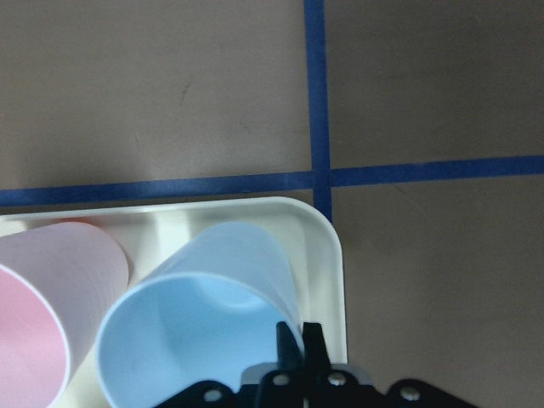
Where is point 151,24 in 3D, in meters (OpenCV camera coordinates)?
(-0.062, -0.092, 0.201)

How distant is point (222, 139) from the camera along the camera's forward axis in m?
0.212

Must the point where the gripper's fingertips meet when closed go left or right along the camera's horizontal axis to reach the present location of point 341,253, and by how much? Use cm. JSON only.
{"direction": "right", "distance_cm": 2.4}

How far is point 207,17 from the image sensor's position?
199 mm

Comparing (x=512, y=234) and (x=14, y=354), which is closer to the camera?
(x=14, y=354)

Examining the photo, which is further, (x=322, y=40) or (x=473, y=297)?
(x=473, y=297)

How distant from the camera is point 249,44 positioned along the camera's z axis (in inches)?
7.90

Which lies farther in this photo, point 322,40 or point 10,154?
point 10,154

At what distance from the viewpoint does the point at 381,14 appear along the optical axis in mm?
195

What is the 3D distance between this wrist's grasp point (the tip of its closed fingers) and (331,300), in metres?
0.069

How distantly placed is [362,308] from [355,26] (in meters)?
0.154

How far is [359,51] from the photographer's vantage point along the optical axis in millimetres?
199

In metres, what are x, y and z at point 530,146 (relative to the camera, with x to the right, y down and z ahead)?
(0.134, -0.031, 0.206)

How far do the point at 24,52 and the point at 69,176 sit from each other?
68mm

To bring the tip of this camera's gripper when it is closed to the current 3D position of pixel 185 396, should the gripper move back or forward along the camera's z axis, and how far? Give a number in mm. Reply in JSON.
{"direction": "back", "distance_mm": 56}

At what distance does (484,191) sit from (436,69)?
7.0 cm

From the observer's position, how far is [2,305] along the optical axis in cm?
19.9

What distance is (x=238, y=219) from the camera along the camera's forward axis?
0.715 ft

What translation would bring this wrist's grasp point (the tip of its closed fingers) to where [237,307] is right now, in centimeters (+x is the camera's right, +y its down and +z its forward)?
(-3.3, -0.1, 5.8)

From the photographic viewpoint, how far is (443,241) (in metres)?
0.219

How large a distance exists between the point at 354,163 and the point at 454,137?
0.175 feet

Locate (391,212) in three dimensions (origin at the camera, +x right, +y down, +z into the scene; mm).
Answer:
(64, 4, 217)

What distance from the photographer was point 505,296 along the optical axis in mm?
224

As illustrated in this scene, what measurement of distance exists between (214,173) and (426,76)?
0.398 ft

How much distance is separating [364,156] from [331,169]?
0.060 ft
